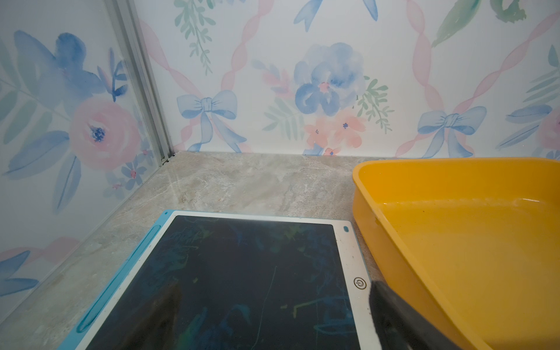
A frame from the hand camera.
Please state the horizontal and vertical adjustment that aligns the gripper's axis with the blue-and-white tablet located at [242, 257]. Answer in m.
Left: 0.040 meters; down: 0.099 meters
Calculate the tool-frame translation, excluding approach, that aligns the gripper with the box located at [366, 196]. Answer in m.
Right: 0.104 meters; down: 0.032 meters
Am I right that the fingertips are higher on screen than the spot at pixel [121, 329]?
Yes
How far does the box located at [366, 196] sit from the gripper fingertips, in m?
0.169 meters
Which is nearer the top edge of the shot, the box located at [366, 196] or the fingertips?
The box located at [366, 196]
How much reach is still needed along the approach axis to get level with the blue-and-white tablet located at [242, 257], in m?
0.107 meters
